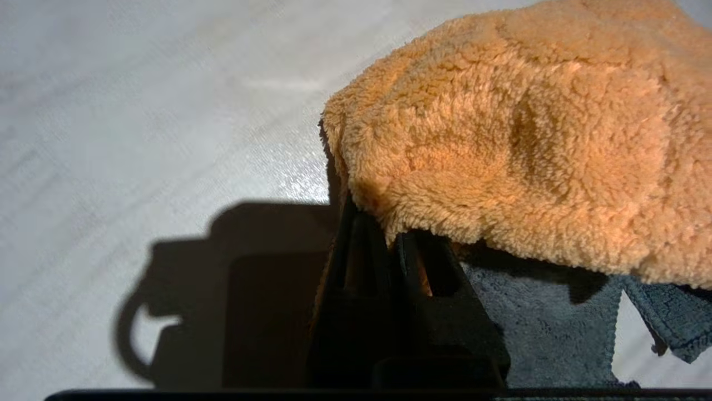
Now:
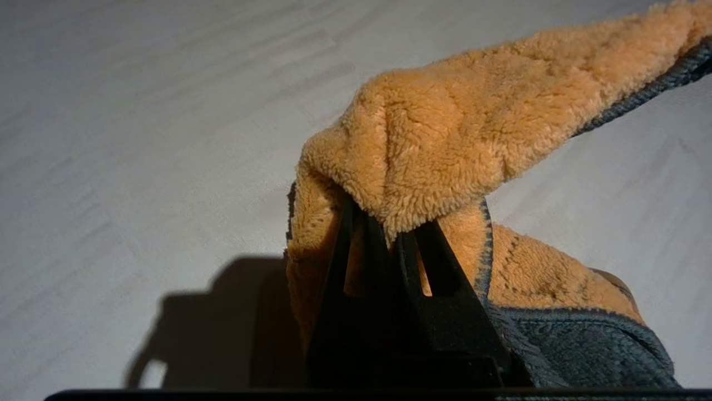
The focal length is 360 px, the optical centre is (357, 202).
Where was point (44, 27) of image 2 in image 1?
out of view
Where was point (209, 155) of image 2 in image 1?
out of view
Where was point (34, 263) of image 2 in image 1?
out of view
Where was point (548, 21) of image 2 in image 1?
out of view
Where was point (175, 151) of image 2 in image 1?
out of view
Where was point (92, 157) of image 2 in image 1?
out of view
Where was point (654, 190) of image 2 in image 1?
out of view
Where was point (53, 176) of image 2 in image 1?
out of view
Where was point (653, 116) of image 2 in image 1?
out of view
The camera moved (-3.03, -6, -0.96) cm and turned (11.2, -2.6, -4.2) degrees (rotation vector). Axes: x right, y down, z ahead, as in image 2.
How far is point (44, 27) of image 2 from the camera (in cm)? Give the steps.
Same point in image 1: out of view, so can't triangulate
Depth ≈ 17.0 cm
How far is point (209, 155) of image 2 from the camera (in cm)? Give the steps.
Same point in image 1: out of view, so can't triangulate
Depth ≈ 16.0 cm
